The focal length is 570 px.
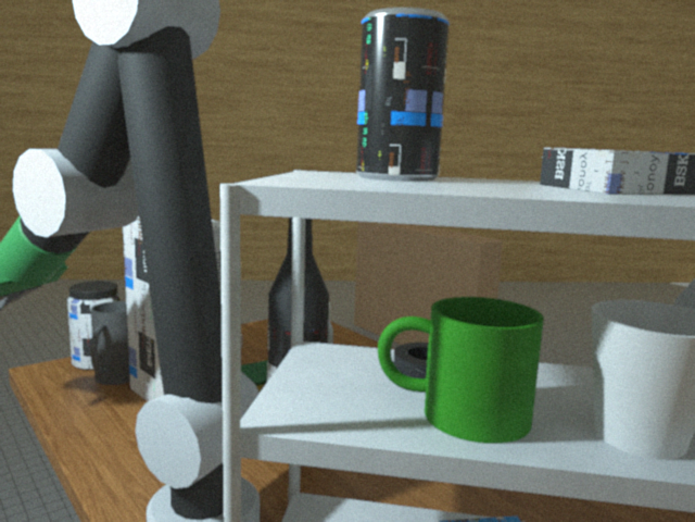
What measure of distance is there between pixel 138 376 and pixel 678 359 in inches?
27.77

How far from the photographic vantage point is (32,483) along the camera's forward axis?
5.550 feet

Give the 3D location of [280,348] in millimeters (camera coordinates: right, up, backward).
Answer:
(-81, -106, -688)

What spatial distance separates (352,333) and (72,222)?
27.22 inches

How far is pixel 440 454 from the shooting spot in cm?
36.2

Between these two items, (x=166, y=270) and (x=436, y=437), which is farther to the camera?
(x=166, y=270)

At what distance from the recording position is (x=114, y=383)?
86.2 cm

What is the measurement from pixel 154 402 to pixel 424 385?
237 mm

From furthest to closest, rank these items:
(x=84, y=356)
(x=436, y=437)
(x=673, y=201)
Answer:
1. (x=84, y=356)
2. (x=436, y=437)
3. (x=673, y=201)

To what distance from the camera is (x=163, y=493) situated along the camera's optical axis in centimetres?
55.0

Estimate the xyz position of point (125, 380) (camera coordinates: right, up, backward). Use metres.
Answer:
(-0.339, -0.182, -0.869)

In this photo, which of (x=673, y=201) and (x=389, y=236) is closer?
(x=673, y=201)

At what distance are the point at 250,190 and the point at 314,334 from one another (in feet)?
1.20

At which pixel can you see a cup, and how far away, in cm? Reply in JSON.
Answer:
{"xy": [644, 376], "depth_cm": 35.1}

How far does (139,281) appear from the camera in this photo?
0.78 meters

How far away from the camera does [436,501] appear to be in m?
0.61

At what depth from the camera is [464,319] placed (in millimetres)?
434

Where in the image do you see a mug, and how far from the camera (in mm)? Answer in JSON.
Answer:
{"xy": [110, 343], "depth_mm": 848}

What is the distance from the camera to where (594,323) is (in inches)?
14.97

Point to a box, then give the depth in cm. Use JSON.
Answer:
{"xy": [619, 171], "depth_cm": 37.3}
